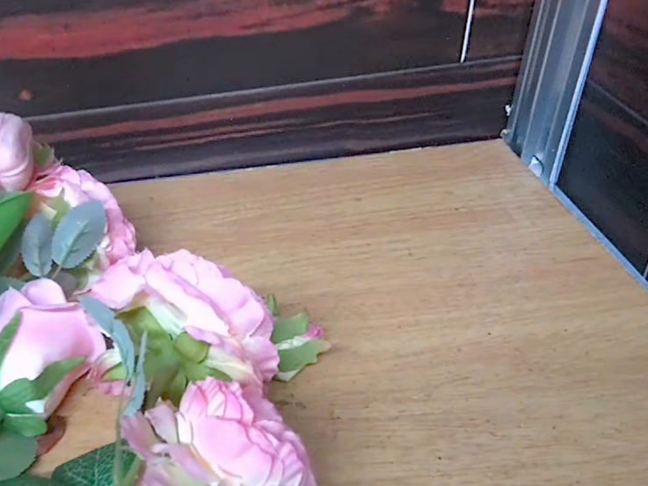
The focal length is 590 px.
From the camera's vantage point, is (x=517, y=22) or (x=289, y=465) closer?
(x=289, y=465)

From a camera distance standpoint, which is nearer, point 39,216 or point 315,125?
point 39,216

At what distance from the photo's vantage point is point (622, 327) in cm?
31.2

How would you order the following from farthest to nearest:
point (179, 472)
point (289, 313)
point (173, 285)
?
1. point (289, 313)
2. point (173, 285)
3. point (179, 472)

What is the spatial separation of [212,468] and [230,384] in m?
0.03

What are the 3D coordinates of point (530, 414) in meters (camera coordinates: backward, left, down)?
(-0.264, -0.084, 0.069)

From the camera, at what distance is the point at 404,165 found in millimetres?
435

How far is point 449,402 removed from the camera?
266mm

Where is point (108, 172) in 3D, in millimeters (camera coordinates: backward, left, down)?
(-439, 166, -50)

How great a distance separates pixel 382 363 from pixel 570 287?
4.52 inches

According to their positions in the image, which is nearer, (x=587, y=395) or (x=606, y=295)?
(x=587, y=395)

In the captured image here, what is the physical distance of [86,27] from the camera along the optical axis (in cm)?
38.7

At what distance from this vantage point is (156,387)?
20.0 centimetres

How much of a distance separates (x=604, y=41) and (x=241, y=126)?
0.799 ft

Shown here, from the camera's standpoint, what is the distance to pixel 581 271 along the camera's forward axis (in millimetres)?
347

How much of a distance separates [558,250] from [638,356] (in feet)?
0.26

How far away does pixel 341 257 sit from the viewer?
13.75 inches

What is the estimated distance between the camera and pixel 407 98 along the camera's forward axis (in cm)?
46.3

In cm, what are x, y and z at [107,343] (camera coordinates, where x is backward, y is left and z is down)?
(-25.4, 9.9, 4.2)

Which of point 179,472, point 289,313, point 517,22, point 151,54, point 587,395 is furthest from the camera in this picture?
point 517,22

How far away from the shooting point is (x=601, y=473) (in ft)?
0.79

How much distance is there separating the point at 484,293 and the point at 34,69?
1.044 feet

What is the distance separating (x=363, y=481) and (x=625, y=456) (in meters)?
0.10
